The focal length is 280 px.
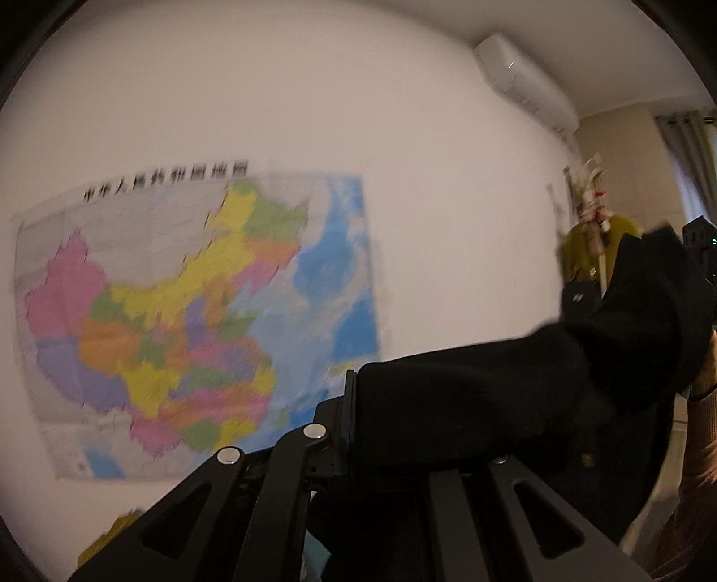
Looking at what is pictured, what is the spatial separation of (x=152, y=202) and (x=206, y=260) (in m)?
0.175

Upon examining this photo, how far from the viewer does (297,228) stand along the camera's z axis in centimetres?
51.7

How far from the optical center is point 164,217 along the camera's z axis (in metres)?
0.406

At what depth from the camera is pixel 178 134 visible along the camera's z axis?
0.404m

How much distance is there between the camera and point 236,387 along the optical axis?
467mm

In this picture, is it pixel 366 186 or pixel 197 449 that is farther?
pixel 366 186

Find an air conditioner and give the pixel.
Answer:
(524, 81)

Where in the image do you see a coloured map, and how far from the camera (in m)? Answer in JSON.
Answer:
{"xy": [193, 323], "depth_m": 0.435}

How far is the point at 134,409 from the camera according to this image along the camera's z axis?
374 millimetres

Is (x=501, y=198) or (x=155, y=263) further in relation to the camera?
(x=501, y=198)

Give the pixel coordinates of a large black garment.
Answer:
(493, 403)

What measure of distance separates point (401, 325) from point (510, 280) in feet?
1.471

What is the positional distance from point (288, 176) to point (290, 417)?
48.9cm

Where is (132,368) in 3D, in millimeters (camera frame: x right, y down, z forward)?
(-423, 115, 379)

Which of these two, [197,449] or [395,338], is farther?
[395,338]

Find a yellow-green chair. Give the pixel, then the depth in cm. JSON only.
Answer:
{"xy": [583, 255], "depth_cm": 87.1}

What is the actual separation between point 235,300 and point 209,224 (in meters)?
0.153

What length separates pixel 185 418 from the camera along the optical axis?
420mm

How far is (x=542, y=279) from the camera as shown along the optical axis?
892mm

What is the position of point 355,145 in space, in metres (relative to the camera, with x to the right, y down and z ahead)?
(-0.008, -0.382, 0.572)

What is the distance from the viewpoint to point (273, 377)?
0.497 m
